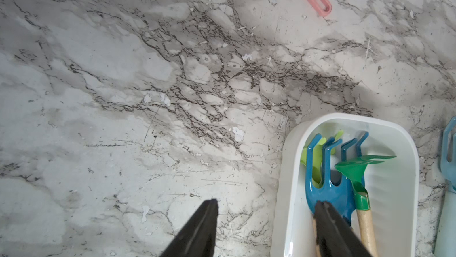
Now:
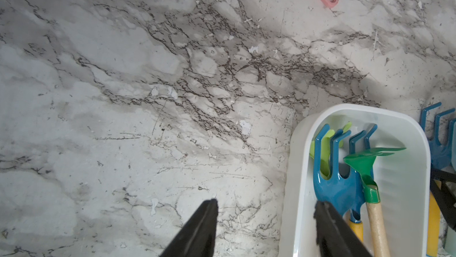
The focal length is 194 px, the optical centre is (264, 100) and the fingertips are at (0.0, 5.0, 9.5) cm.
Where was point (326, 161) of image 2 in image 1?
[318, 168]
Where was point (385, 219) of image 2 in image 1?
[374, 226]
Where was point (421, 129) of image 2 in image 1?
[410, 138]
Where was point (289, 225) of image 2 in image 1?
[280, 232]
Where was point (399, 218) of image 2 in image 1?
[389, 224]
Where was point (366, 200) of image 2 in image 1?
[357, 206]
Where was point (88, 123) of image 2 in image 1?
[79, 129]
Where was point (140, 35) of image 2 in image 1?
[133, 41]
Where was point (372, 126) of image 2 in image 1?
[363, 134]
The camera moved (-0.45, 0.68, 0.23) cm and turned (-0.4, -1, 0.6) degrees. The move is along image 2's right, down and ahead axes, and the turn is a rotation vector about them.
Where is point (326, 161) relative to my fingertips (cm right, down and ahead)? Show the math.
Match in image 1: (318, 168)
Lens distortion: small
Without the rotation = (318, 168) rotated by (0.4, 1, -0.6) degrees = (322, 166)
Shift in y = 166 - 161 = 5 px, too small to triangulate
Depth by eye ≈ 23.8 cm
Right of the camera ≈ 7.6 cm
Down from the camera ≈ 7.0 cm
From the fingertips = (right, down, depth) - fingertips = (7.6, 7.0, 23.8) - (0.0, 5.0, 9.5) = (7.6, 2.0, 14.3) cm
Would closing now pinch that exact spot? no
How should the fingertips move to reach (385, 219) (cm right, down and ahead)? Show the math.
Match in image 1: (374, 226)
Lens distortion: small
Without the rotation = (374, 226) rotated by (0.4, 1, -0.6) degrees = (379, 224)
Shift in x = 379 - 385 = -6 px, too small to triangulate
Depth by eye ≈ 26.5 cm
Right of the camera ≈ 16.5 cm
Down from the camera ≈ 15.3 cm
From the fingertips = (right, down, depth) - fingertips = (16.5, 15.3, 26.5) - (0.0, 5.0, 9.5) = (16.5, 10.3, 17.0) cm
Would closing now pinch that exact spot? no
